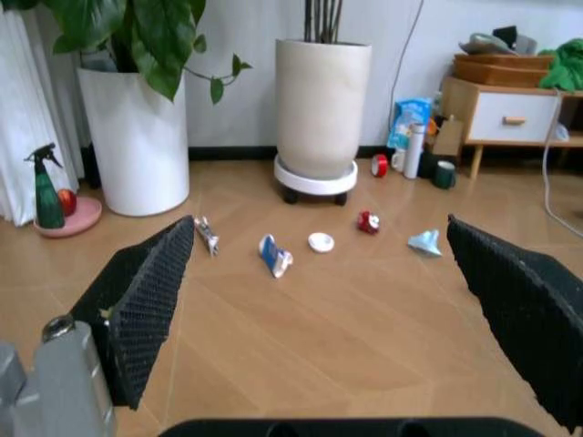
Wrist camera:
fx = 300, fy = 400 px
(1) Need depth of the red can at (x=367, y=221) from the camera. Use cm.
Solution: ~114cm
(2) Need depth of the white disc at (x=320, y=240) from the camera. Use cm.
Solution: ~108cm
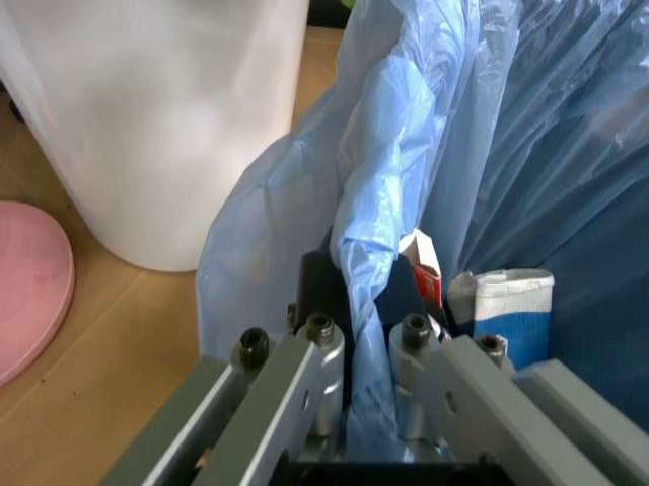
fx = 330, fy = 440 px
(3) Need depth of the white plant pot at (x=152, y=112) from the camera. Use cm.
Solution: ~29cm
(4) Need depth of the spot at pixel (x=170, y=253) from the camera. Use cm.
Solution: ~44cm
